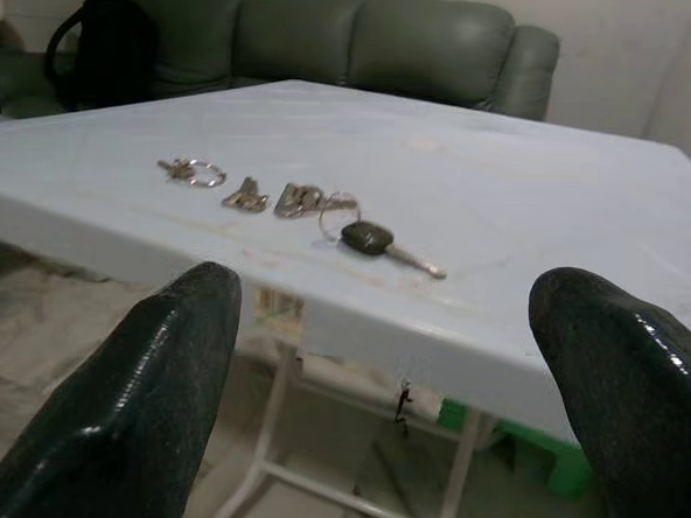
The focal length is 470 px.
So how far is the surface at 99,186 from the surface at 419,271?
It comes to 260 mm.
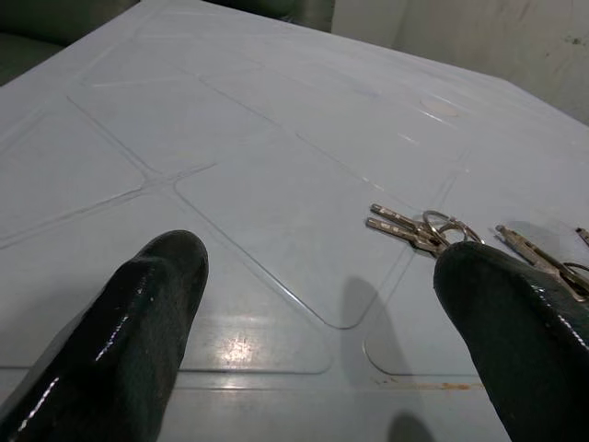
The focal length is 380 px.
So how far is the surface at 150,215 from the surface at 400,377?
It comes to 114 mm.
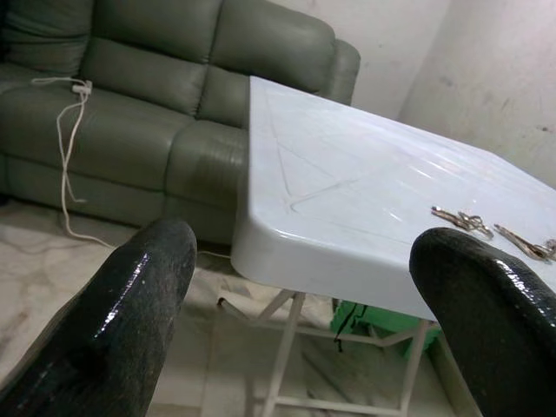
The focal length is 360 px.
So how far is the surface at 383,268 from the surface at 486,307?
It comes to 189 mm.
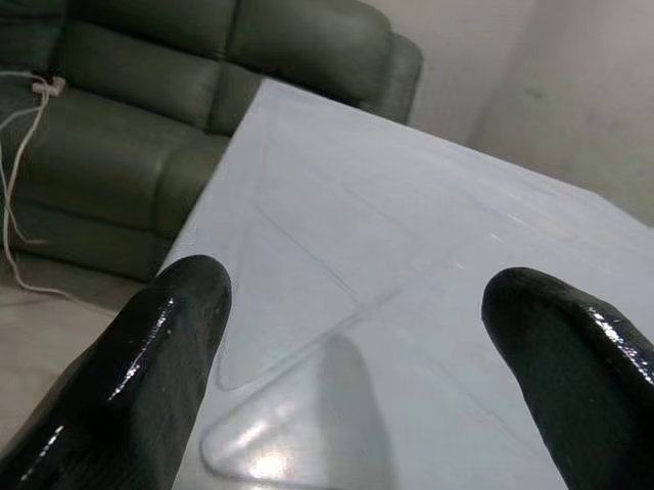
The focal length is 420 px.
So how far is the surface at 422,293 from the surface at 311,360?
It comes to 107 mm.
